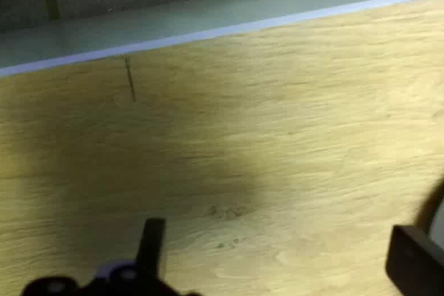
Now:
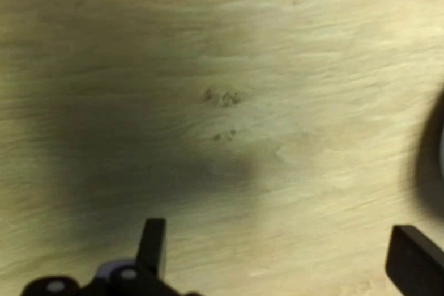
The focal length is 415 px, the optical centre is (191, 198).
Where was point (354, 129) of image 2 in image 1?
[347, 234]
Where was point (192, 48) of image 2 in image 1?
[199, 173]
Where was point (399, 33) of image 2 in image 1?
[384, 155]
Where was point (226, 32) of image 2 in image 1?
[229, 159]
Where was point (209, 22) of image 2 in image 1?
[213, 152]
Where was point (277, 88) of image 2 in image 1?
[276, 203]
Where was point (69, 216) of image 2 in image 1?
out of view
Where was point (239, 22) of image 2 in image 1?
[241, 150]
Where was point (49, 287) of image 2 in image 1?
on the gripper
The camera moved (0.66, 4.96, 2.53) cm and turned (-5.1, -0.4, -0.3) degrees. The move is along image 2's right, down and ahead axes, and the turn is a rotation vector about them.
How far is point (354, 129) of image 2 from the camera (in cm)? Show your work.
Match in image 1: (347, 234)
Lens distortion: small
Corrected for the turn = (347, 234) rotated by (5.1, 0.4, 0.3) degrees = (350, 198)
Parallax in y = 198 - 129 = 69 px
Pixels from centre = 198 - 198 = 0 px
Depth = (focal length · move down - pixels from centre · move ahead) / parallax = (415 · 4.96 - 0 · 2.53) / 69 = (2058.4 - 0) / 69 = 2058.4 / 69 = 29.8 cm
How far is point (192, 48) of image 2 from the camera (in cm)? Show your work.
Match in image 1: (199, 173)
Lens distortion: small
Corrected for the turn = (199, 173) rotated by (5.1, 0.4, 0.3) degrees = (202, 136)
Parallax in y = 136 - 48 = 88 px
Pixels from centre = 136 - 198 = -62 px
Depth = (focal length · move down - pixels from centre · move ahead) / parallax = (415 · 4.96 - (-62) · 2.53) / 88 = (2058.4 - (-156.86)) / 88 = 2215.26 / 88 = 25.2 cm
